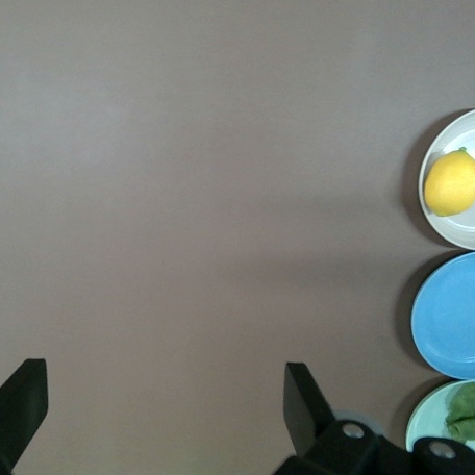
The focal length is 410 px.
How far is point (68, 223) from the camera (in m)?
0.583
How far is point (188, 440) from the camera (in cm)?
63.8
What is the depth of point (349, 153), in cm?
56.5
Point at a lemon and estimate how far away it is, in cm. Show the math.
Position in the image: (453, 182)
Edges: (434, 164), (471, 205)
Apparent size = sqrt((471 - 434)^2 + (205 - 164)^2) = 55 px
True size: about 7.1 cm
Distance from the camera = focal length * true size / apparent size = 410 * 7.1 / 55 = 52.9 cm
